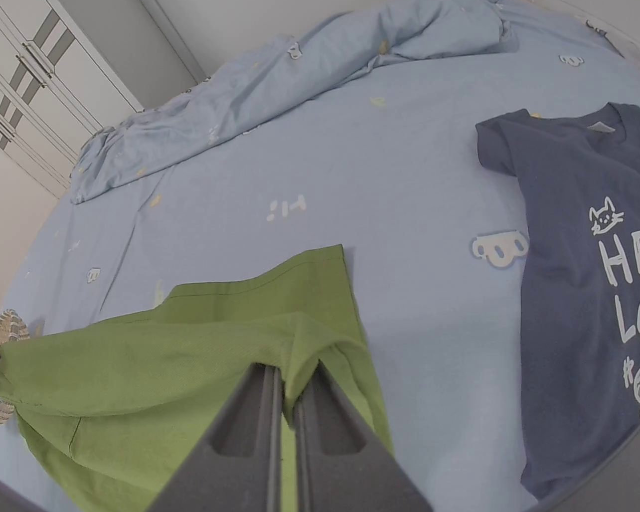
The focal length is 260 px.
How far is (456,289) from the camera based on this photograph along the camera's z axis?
197 mm

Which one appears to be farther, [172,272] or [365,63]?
[365,63]

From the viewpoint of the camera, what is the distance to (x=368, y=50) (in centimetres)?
39.6

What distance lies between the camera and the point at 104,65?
2.198 ft

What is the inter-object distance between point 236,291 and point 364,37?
0.495 m

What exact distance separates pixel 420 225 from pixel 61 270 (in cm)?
76.0

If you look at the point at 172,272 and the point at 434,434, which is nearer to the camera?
the point at 434,434

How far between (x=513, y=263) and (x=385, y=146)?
19.6cm

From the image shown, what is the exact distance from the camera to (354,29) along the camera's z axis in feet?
1.269

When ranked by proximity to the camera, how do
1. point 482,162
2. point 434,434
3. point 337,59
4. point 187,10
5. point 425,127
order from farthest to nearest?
point 187,10
point 337,59
point 425,127
point 482,162
point 434,434

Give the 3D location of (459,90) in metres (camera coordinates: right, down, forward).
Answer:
(0.213, -0.232, 0.313)

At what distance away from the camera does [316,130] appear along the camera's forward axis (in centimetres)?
36.8

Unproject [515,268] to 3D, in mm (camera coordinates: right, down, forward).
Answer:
(160, 14, 187)

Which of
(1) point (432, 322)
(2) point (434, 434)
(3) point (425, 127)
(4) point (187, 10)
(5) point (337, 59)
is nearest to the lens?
(2) point (434, 434)

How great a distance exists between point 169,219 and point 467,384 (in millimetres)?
437

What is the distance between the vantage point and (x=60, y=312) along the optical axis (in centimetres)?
35.7

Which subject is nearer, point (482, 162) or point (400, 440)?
point (400, 440)

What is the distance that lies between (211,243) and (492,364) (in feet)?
1.034

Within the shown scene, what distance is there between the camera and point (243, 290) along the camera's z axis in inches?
9.97

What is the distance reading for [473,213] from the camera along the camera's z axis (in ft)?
0.731

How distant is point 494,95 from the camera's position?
0.940ft

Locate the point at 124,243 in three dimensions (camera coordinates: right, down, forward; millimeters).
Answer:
(-356, -16, 390)

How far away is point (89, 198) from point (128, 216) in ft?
1.229
